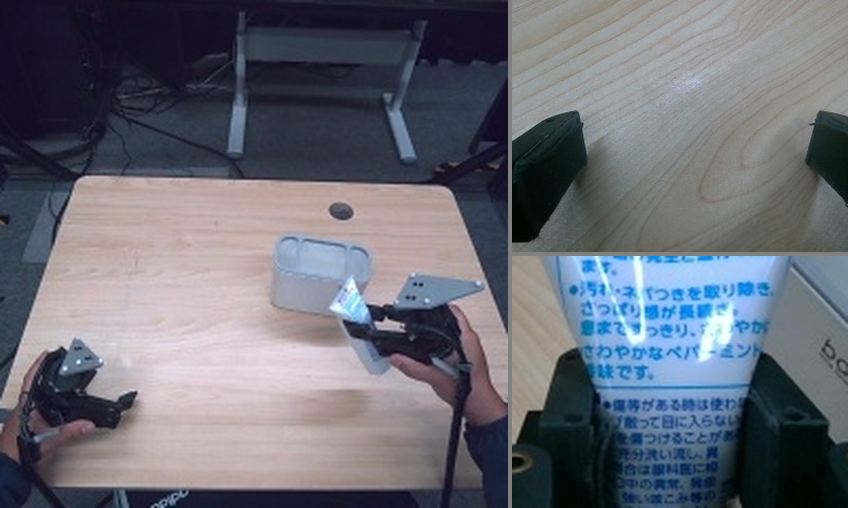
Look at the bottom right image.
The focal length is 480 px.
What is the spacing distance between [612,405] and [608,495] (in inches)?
0.67

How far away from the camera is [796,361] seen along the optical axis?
0.633 feet

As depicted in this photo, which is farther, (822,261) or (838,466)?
(822,261)

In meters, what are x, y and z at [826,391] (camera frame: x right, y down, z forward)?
(0.053, 0.003, 0.184)

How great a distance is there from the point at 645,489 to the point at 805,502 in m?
0.026

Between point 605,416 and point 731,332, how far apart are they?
0.083ft

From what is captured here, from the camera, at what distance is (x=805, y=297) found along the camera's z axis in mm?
171

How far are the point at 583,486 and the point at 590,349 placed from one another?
0.87 inches

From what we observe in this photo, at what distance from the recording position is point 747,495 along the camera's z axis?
0.087m

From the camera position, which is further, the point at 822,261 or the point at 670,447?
the point at 822,261

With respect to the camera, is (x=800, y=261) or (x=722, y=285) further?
(x=800, y=261)

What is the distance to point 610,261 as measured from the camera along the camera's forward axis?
7.4cm

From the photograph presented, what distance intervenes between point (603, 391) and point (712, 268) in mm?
27

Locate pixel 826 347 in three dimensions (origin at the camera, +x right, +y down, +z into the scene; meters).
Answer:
(0.050, -0.012, 0.173)

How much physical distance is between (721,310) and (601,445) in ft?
0.098

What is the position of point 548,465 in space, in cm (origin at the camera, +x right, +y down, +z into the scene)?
(-1.8, 1.2, 6.6)

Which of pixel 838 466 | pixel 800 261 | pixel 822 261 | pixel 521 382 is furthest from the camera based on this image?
pixel 521 382

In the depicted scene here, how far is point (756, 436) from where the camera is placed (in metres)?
0.081

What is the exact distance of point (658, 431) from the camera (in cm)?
8.2

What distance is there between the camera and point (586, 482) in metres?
0.073

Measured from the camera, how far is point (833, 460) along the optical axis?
0.235ft

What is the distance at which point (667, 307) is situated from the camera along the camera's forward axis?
0.252 ft

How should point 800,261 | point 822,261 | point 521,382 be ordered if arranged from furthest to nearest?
point 521,382 → point 822,261 → point 800,261
